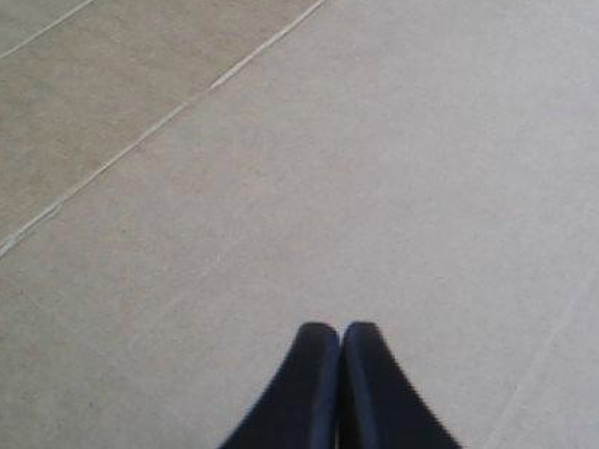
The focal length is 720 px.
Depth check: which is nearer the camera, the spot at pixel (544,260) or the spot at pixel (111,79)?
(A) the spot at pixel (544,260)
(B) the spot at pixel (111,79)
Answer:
A
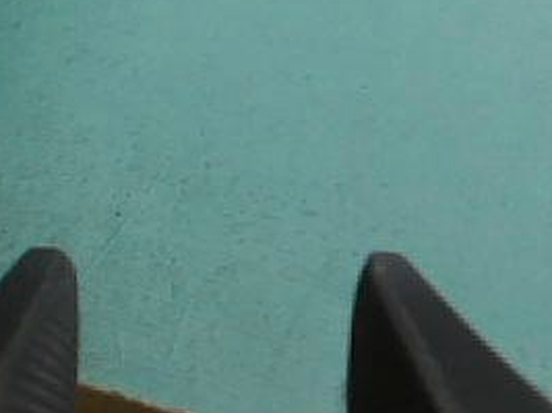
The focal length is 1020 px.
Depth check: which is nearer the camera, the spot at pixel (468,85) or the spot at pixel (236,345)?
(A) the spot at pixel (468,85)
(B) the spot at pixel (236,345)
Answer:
B
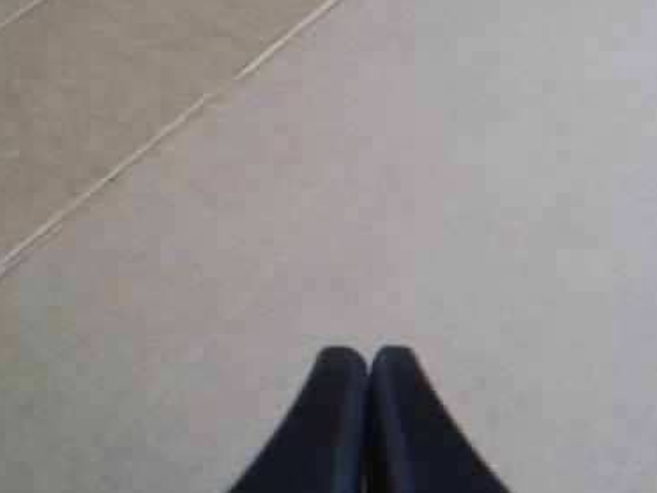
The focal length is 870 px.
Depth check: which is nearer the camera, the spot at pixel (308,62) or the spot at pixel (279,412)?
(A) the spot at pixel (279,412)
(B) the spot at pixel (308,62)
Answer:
A
